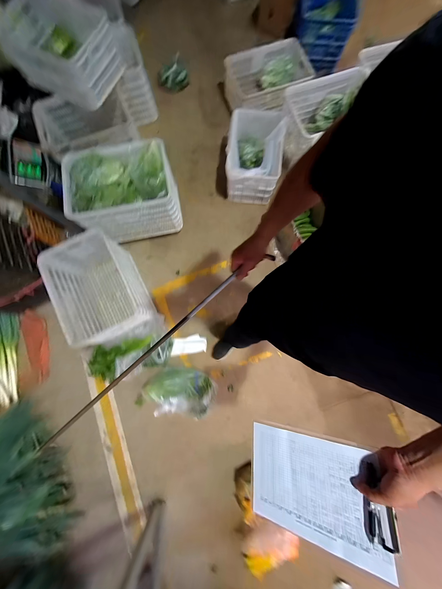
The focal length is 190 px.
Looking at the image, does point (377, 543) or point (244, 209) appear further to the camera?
point (244, 209)

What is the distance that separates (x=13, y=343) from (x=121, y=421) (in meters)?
0.889

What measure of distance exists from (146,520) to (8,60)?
3138 mm

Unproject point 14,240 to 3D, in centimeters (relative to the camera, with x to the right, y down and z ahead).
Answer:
(-112.6, -29.2, 104.6)

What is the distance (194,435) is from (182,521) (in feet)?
1.376

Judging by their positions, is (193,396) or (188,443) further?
(188,443)

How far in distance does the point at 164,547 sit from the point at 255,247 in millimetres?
1721

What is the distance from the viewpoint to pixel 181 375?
4.003 ft

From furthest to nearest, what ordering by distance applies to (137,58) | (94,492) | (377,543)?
(137,58) > (94,492) > (377,543)

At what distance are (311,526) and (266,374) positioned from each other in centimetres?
84.9

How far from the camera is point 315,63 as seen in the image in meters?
1.490

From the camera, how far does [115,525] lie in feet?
3.955

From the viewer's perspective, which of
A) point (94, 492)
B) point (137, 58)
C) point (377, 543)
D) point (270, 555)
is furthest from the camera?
point (137, 58)

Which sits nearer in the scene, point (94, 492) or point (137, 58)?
point (94, 492)

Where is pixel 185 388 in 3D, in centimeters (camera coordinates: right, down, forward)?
(-21.9, 57.2, 117.3)

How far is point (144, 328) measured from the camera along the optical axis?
1306mm

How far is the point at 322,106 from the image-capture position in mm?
1365

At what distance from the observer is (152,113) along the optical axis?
145.9cm

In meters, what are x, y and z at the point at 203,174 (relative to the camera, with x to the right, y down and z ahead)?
(-0.143, -0.998, 1.590)

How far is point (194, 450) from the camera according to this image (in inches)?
50.88

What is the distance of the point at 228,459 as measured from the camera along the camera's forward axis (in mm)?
1266

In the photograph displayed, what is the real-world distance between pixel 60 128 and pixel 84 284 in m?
1.087

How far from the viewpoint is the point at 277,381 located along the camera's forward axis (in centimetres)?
127.1
